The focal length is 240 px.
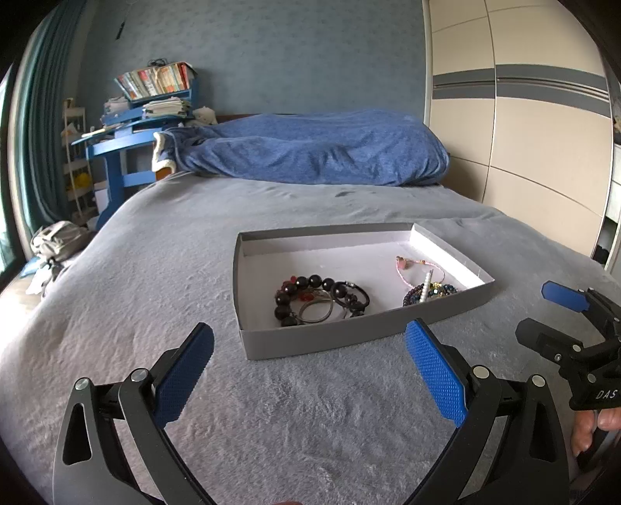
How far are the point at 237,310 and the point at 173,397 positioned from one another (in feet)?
0.38

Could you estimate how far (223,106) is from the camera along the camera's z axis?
1416mm

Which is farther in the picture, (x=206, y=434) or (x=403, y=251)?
(x=403, y=251)

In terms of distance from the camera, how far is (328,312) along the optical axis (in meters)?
0.23

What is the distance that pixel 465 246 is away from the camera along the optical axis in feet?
1.35

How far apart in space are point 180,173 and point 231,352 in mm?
879

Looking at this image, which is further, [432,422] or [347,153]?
[347,153]

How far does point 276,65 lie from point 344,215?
1.58 m

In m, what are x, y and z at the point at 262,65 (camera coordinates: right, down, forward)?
(-0.355, -1.410, 1.318)

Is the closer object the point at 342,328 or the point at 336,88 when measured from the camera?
the point at 342,328

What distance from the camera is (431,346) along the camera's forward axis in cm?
8.4

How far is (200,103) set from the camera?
53.63 inches

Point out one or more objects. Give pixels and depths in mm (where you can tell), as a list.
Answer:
- grey blanket [155, 272]: 277 mm
- blue duvet [310, 155]: 962 mm
- shallow grey box [310, 342]: 180 mm
- pink cord bracelet [416, 267]
- wardrobe [543, 136]

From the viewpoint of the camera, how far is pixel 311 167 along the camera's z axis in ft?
3.17

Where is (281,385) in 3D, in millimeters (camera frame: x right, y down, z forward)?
(-22, 96, 159)

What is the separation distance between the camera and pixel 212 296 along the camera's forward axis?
0.25 metres

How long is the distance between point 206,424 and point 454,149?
205.9 centimetres

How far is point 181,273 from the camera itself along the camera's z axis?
0.28m
